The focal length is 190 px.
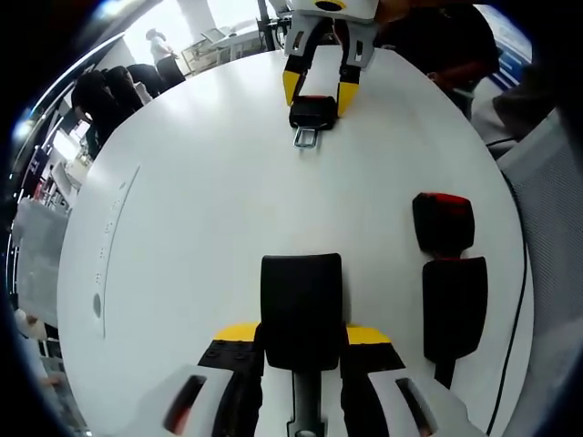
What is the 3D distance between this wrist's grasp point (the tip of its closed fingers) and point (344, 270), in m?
0.047

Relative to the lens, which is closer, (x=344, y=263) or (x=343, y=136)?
(x=344, y=263)

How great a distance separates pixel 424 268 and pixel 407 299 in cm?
2.7

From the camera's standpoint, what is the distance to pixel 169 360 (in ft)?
0.408

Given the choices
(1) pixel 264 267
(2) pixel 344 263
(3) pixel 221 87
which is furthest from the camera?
(3) pixel 221 87

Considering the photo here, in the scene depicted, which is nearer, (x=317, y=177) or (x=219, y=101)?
(x=317, y=177)

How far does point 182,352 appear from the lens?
127 mm

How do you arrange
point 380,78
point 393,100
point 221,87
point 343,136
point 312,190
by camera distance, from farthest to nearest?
point 221,87
point 380,78
point 393,100
point 343,136
point 312,190

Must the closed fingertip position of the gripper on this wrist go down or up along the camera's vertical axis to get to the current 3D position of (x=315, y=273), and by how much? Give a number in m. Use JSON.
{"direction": "up", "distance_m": 0.035}

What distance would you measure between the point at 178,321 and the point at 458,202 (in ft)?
0.854

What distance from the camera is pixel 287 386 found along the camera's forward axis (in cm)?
11.1

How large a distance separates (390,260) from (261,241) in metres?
0.103

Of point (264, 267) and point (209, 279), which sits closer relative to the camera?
point (264, 267)

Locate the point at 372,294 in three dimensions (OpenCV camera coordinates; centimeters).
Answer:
(5.2, 4.5, 12.9)

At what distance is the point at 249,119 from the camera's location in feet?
0.715

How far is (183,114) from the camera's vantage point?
26.9cm

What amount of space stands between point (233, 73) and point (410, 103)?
0.379 metres

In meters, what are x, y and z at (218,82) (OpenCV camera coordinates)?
(-0.184, -0.333, 0.304)

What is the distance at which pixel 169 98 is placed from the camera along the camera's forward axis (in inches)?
13.42

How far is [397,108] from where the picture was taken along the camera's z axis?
0.198 m

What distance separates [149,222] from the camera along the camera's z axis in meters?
0.183

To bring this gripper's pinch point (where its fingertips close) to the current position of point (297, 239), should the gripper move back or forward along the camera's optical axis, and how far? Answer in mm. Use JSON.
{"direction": "forward", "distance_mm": 36}

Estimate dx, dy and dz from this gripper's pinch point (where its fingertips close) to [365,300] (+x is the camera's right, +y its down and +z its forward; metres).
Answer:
(0.043, -0.009, 0.013)

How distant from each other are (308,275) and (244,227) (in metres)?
0.079

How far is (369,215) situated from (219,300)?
14.1cm

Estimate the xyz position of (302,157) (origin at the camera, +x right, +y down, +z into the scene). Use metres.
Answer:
(0.002, -0.073, 0.180)

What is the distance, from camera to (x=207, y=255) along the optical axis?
0.157 metres
